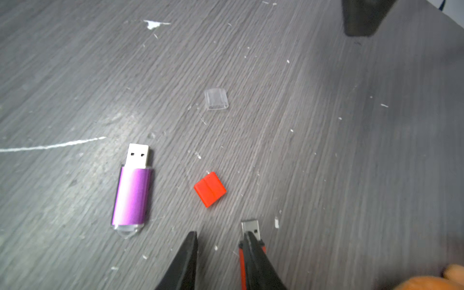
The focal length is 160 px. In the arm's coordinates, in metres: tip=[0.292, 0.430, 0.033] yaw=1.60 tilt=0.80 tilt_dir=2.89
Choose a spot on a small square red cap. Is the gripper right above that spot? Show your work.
Small square red cap: at (210, 188)
Where the gripper would land: (218, 234)
Offset right in the picture: about -0.008 m
Offset up in the picture: about 0.026 m
Picture right, in the arm's axes = (cos(yaw), sin(yaw)) = (cos(1.60), sin(1.60)) = (-0.029, 1.000)
Picture up, in the arm's axes = (-sin(yaw), cos(yaw)) = (-1.000, -0.029)
Move = offset right * picture right + offset up * picture up = -0.008 * (-0.029, 1.000) + 0.026 * (-1.000, -0.029) = (-0.026, -0.009) m
Goal = tip + move = (0.292, 0.430) + (-0.026, -0.009) = (0.266, 0.421) m
Length of the move = sqrt((-0.026)^2 + (-0.009)^2) = 0.028 m
Lined up (within 0.02 m)? 0.028 >= 0.02, so no
